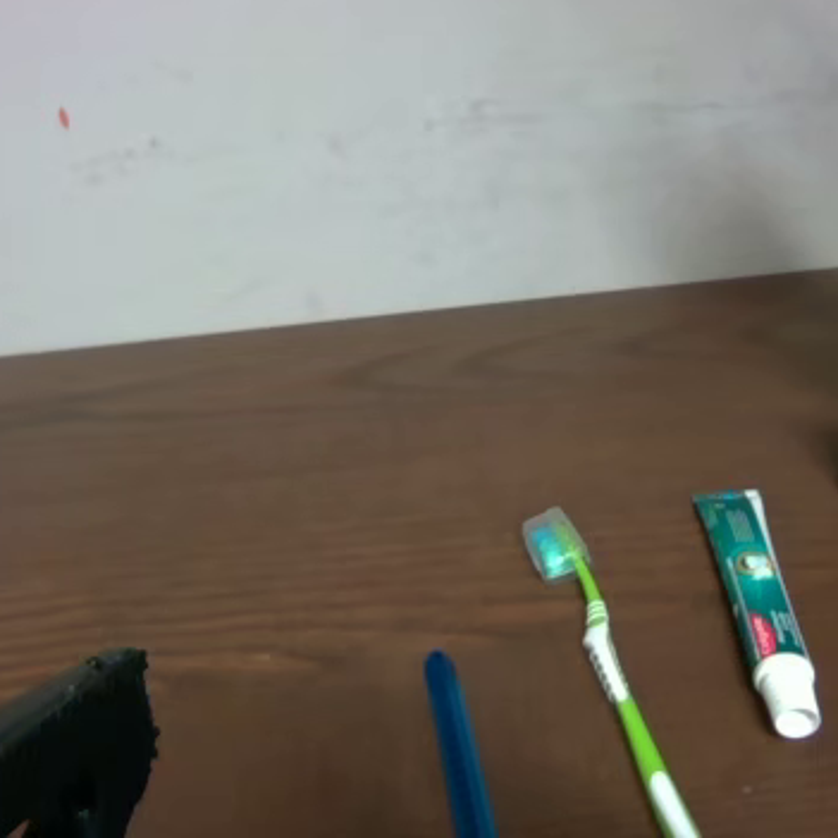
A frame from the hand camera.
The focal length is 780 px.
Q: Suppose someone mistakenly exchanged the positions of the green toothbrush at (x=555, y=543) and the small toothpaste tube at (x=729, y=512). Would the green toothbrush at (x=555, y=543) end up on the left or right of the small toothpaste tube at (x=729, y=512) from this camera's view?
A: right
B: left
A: A
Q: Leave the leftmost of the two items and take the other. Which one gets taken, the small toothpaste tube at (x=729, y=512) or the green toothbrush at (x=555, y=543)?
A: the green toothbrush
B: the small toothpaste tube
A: B
